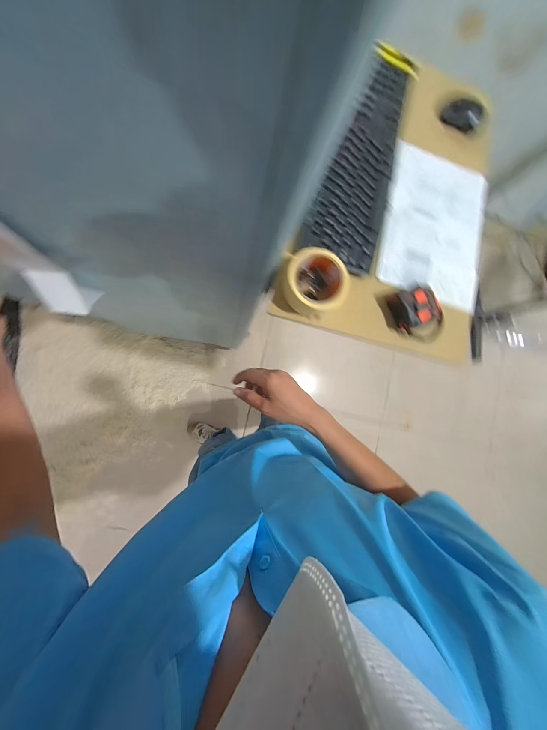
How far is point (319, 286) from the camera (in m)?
0.410
